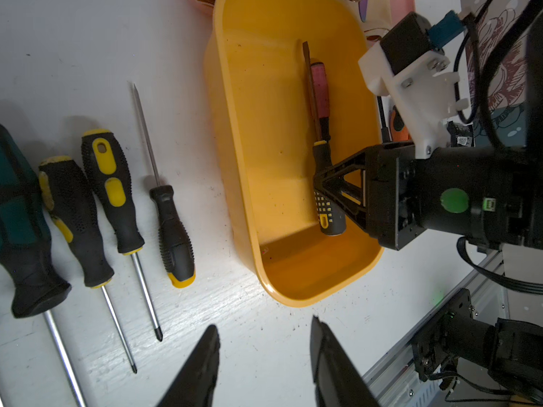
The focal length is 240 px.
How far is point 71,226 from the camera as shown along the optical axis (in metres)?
0.150

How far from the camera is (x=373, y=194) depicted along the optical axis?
0.543ft

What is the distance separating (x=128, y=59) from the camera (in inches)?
7.23

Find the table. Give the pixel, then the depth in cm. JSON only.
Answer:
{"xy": [31, 38], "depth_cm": 15.4}

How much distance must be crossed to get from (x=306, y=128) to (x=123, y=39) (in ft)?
0.606

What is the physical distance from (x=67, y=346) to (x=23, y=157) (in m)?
0.121

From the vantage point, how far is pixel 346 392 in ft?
0.211

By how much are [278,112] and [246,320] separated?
201 millimetres

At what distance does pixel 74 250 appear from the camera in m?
0.155

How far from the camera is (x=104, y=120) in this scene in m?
0.176

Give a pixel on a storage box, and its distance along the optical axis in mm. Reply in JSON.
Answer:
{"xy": [260, 117], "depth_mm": 245}

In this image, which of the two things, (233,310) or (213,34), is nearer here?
(213,34)

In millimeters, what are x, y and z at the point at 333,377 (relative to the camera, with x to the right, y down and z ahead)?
(17, 46, 71)

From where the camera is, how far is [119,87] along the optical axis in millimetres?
181

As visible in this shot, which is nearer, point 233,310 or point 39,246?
point 39,246

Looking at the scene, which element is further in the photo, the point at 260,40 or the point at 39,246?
the point at 260,40

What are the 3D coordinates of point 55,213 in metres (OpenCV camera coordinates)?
(-0.132, 0.005, 0.145)

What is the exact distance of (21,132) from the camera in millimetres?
152

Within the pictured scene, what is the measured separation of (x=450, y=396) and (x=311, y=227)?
17.61 inches
